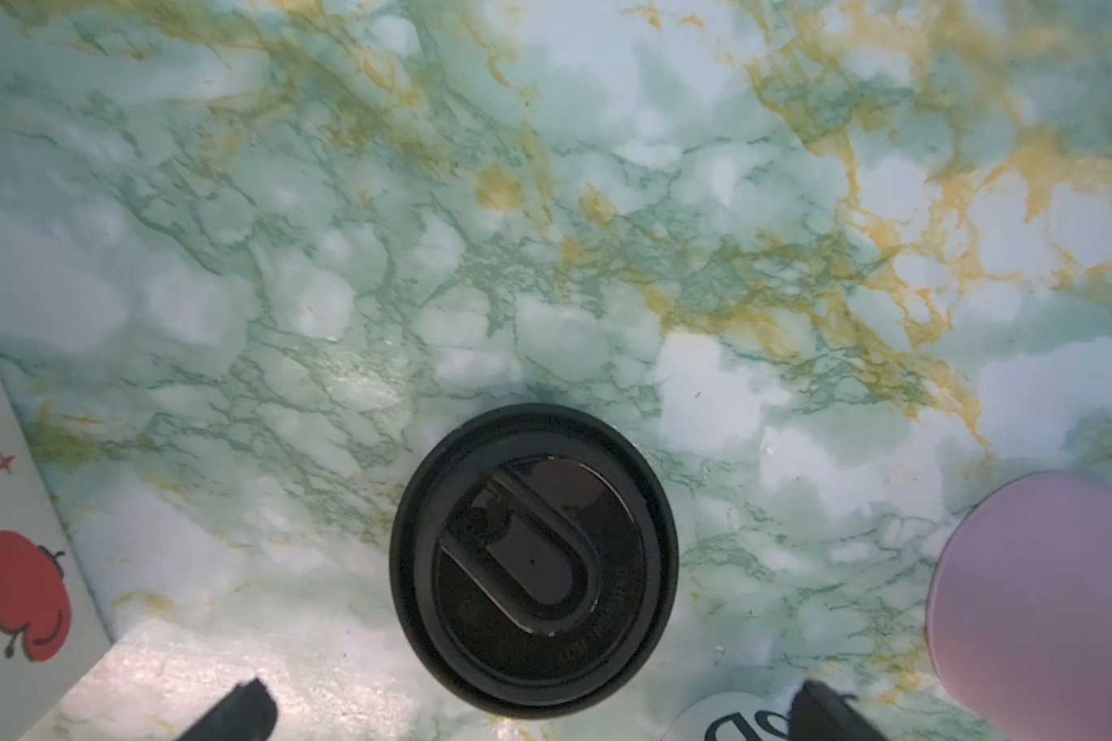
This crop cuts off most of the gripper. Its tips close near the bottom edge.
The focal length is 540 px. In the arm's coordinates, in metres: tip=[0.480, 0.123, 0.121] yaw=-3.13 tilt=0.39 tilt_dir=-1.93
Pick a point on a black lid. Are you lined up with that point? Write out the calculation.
Black lid: pixel (533, 546)
Spot straight below the gripper: (487, 571)
Gap right in the image ≈ 0.013 m
Gap up in the image ≈ 0.006 m
Image right, in the arm's axes = (cos(yaw), sin(yaw)) = (cos(-3.13), sin(-3.13)) = (-1.000, -0.012)
Image up, in the arm's axes = (-sin(yaw), cos(yaw)) = (0.012, -1.000)
Move = gap right × image right + gap up × image up = 0.013 × (-1.000, -0.012) + 0.006 × (0.012, -1.000) = (-0.013, -0.006) m
Target = tip + move = (0.480, 0.123) + (-0.013, -0.006) = (0.467, 0.117) m
Length of the move = √((-0.013)² + (-0.006)²) = 0.014 m
Lined up (within 0.02 m)? 0.014 < 0.02, so yes
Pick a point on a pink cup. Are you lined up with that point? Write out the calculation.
Pink cup: pixel (1097, 590)
Spot straight below the gripper: (487, 571)
Gap right in the image ≈ 0.198 m
Gap up in the image ≈ -0.015 m
Image right, in the arm's axes = (cos(yaw), sin(yaw)) = (cos(-3.13), sin(-3.13)) = (-1.000, -0.012)
Image up, in the arm's axes = (-sin(yaw), cos(yaw)) = (0.012, -1.000)
Move = gap right × image right + gap up × image up = 0.198 × (-1.000, -0.012) + (-0.015) × (0.012, -1.000) = (-0.198, 0.013) m
Target = tip + move = (0.480, 0.123) + (-0.198, 0.013) = (0.282, 0.136) m
Length of the move = √((-0.198)² + 0.013²) = 0.198 m
Lined up (within 0.02 m)? 0.198 ≥ 0.02, so no
